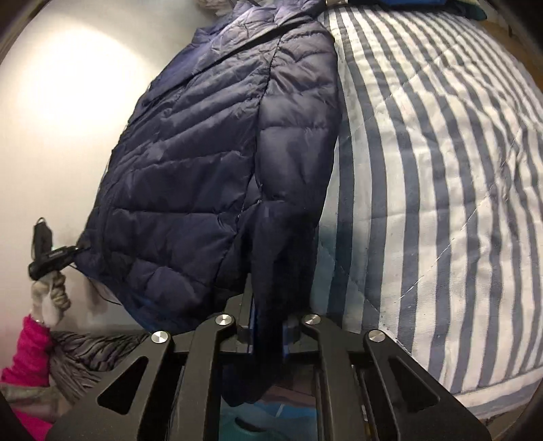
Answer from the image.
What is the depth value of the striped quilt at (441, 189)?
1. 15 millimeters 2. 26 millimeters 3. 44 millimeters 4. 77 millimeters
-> 4
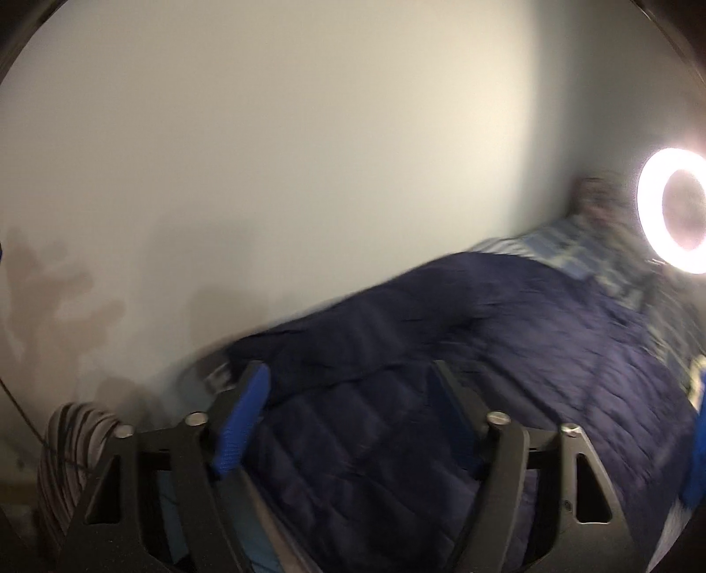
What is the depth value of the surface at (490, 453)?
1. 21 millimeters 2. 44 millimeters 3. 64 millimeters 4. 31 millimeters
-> 3
